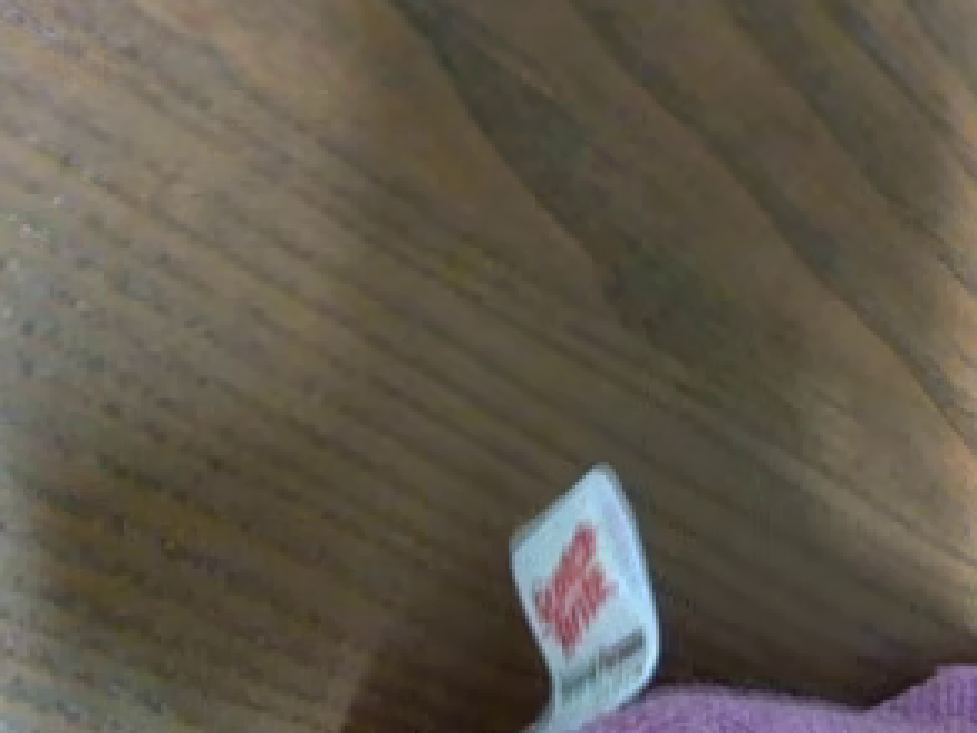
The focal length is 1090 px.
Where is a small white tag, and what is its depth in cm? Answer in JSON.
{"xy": [580, 563], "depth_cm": 12.9}
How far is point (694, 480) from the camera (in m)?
0.138
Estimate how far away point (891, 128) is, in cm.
14.4
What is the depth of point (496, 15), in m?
0.115
